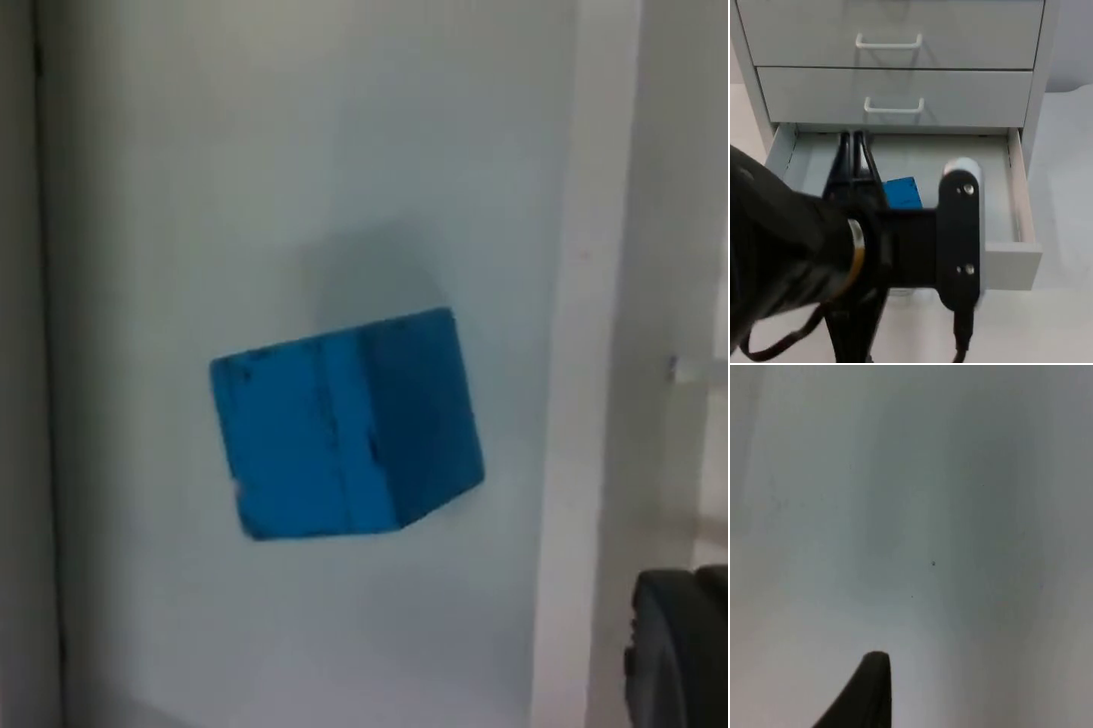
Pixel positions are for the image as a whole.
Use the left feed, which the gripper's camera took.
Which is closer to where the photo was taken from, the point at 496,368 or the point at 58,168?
point at 496,368

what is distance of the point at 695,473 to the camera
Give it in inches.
8.8

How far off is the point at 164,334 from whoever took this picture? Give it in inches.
13.0

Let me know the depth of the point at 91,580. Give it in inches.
14.5

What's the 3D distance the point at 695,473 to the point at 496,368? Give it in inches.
2.3

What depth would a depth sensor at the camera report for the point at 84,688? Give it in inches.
14.8

